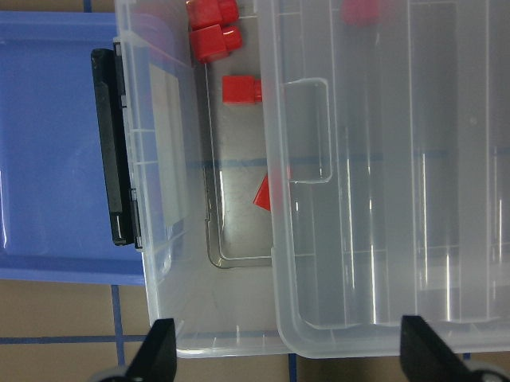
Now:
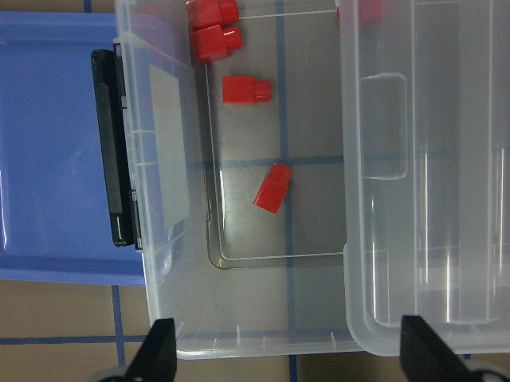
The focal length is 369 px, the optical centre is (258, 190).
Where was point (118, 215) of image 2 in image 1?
[118, 214]
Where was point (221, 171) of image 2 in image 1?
[221, 171]
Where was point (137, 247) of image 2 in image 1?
[137, 246]
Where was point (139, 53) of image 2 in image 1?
[139, 52]
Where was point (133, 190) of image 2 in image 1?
[133, 189]
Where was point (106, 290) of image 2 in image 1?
[106, 289]
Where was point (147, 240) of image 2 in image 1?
[146, 239]
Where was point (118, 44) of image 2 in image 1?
[118, 44]
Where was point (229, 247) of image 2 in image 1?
[229, 246]
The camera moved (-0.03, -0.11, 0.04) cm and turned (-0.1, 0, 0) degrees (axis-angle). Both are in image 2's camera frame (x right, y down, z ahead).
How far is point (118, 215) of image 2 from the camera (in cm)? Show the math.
In image 1: (118, 214)
Lens distortion: small
Without the rotation = (118, 214) rotated by (0.1, 0, 0) degrees = (118, 213)
Parallax in y = 213 - 215 = -2 px, too small to triangulate
Estimated depth ≈ 34.1 cm
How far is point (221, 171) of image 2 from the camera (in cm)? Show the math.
In image 1: (221, 171)
Lens distortion: small
Without the rotation = (221, 171) rotated by (0.1, 0, 0) degrees = (221, 170)
Parallax in y = 170 - 171 = -1 px, too small to triangulate
Estimated depth ≈ 47.8 cm
